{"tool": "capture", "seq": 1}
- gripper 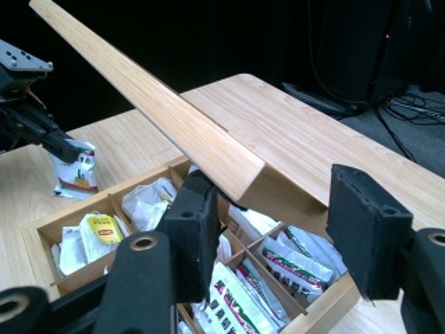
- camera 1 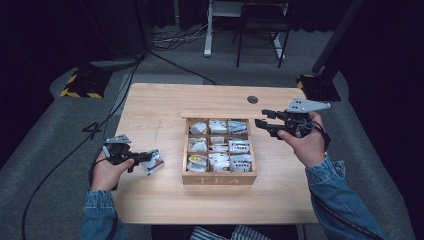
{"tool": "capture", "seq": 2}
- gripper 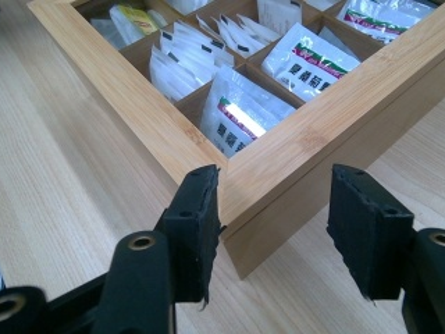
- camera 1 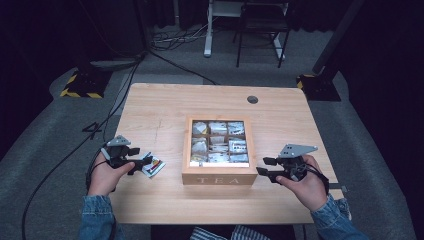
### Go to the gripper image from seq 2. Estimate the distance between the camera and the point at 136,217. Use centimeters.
Estimated at 22.3 cm.

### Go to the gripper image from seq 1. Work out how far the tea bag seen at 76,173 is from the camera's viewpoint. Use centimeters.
Looks like 41.2 cm.

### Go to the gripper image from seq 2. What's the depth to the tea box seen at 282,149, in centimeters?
Roughly 12.9 cm from the viewpoint.

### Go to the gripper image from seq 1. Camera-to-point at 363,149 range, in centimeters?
Estimated at 47.3 cm.

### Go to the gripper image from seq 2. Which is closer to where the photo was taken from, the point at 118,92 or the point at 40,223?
That would be the point at 118,92.

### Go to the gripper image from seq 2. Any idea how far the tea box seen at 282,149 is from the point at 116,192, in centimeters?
About 15.4 cm apart.

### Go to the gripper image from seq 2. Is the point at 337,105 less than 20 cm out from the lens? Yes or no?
yes

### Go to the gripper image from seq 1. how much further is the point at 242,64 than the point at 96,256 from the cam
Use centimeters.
131.9 cm farther.

